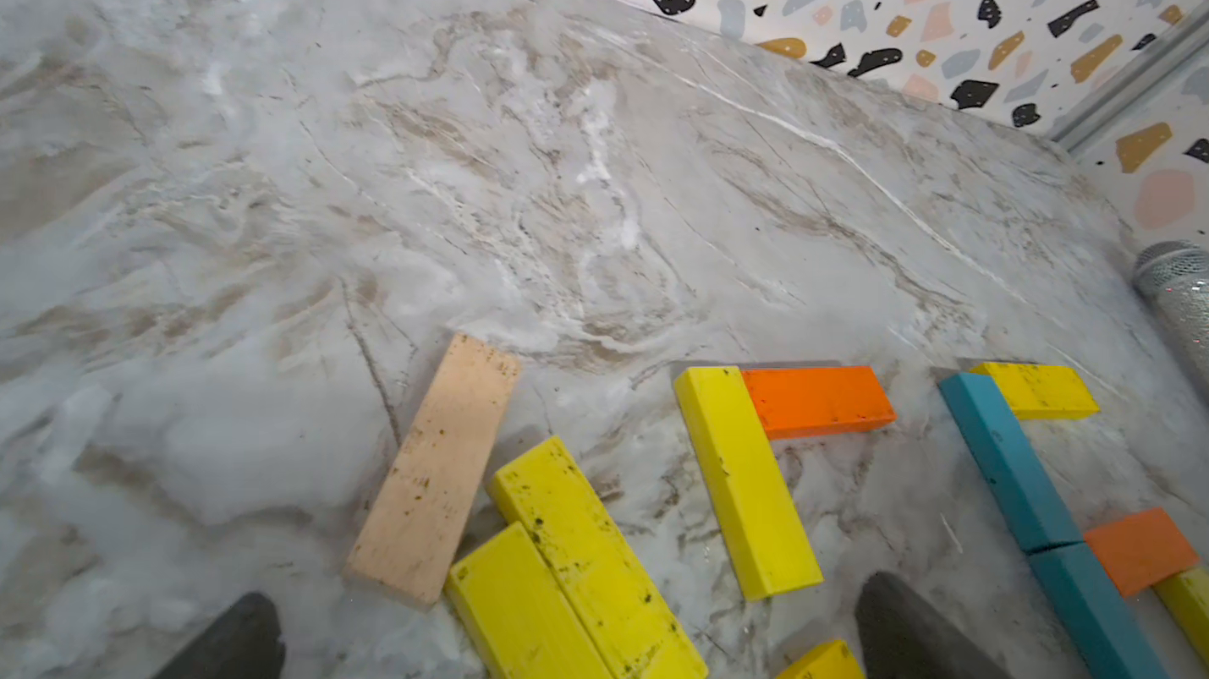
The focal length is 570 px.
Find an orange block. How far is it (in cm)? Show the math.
Pixel: (819, 399)
Opposite edges: (818, 368), (820, 435)
Size in pixels = √((820 − 818)² + (435 − 368)²) = 67 px
Actual size ≈ 3.2 cm
Depth = focal length × actual size / size in pixels = 570 × 3.2 / 67 = 27.2 cm
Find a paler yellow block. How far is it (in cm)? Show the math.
Pixel: (542, 491)
Opposite edges: (571, 606), (639, 561)
Size in pixels = √((639 − 571)² + (606 − 561)²) = 82 px
Actual size ≈ 2.8 cm
Depth = focal length × actual size / size in pixels = 570 × 2.8 / 82 = 19.5 cm
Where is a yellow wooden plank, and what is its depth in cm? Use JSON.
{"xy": [768, 544], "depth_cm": 22.0}
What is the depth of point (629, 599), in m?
0.194
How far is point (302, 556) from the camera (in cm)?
17.8
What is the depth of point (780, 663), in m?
0.213
